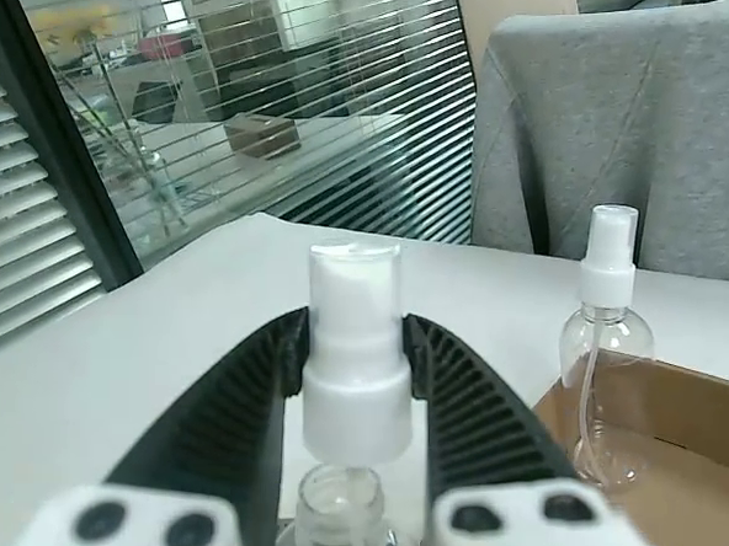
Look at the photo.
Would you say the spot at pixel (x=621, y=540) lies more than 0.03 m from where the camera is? yes
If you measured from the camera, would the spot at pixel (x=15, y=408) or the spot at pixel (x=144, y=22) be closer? It looks like the spot at pixel (x=15, y=408) is nearer.
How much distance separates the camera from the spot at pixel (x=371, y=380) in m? The depth is 0.128 m.
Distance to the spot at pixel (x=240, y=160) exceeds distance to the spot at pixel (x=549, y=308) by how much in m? 0.413 m behind.
